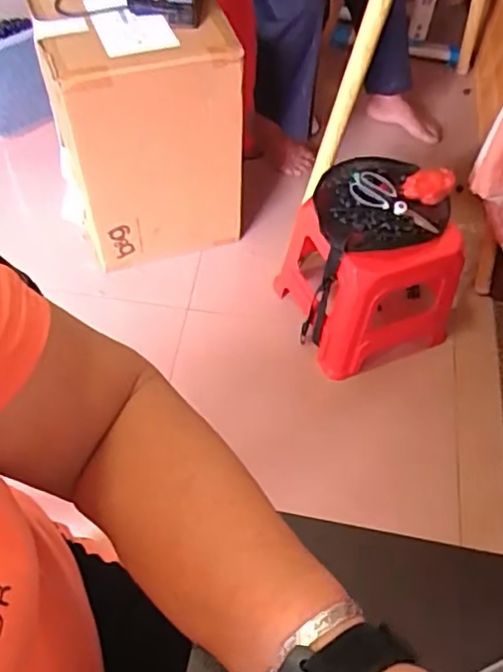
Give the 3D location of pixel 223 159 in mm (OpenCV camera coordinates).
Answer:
(-59, -367, 1372)

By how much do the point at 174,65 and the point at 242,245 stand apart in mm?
461

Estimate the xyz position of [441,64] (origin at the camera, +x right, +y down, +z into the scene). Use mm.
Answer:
(594, -831, 2020)

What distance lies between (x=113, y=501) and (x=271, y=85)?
1335mm

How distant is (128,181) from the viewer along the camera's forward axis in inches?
52.82

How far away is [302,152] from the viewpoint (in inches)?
66.73

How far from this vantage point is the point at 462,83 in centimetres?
196.7

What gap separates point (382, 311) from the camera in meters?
1.424

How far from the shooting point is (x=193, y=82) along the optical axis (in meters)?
1.209

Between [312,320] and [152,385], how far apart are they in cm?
98.1

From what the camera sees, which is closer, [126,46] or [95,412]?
[95,412]

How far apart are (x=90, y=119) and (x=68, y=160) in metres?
0.188

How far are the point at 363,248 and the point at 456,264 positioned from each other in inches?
7.94

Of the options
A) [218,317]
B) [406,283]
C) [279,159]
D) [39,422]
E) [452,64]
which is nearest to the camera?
[39,422]

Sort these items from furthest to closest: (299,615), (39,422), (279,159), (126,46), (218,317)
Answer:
1. (279,159)
2. (218,317)
3. (126,46)
4. (39,422)
5. (299,615)

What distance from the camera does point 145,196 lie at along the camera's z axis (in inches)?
55.08

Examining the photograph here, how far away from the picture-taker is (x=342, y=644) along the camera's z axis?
0.782ft

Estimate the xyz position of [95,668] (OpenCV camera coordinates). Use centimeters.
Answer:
(-10.8, 23.1, 40.7)

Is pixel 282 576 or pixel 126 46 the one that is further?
pixel 126 46

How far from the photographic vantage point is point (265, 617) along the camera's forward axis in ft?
0.826

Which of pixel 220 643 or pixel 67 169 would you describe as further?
pixel 67 169

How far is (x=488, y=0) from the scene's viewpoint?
185.4 cm

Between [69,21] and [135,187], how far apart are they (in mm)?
318
